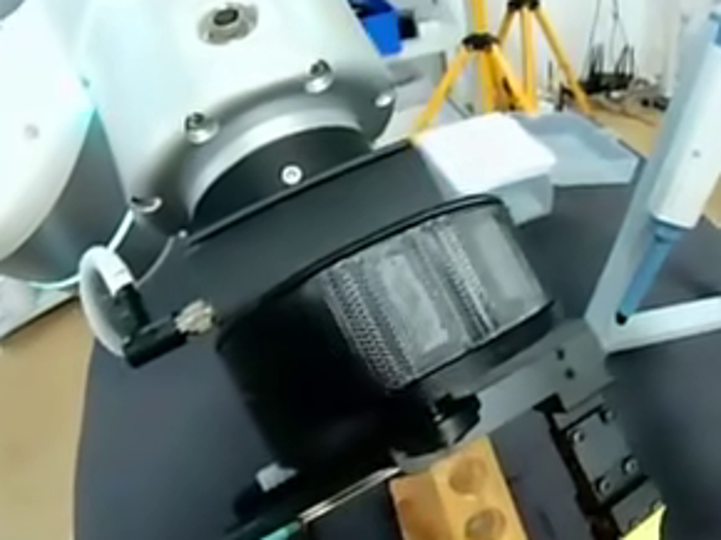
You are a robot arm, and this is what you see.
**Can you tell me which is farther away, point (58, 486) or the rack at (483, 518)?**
Point (58, 486)

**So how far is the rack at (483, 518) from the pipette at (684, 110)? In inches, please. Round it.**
9 inches

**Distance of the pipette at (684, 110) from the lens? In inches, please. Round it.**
8 inches

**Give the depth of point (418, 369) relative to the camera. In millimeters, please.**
77 millimeters

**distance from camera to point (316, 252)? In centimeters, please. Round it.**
13 centimeters

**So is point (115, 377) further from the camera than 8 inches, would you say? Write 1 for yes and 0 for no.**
1

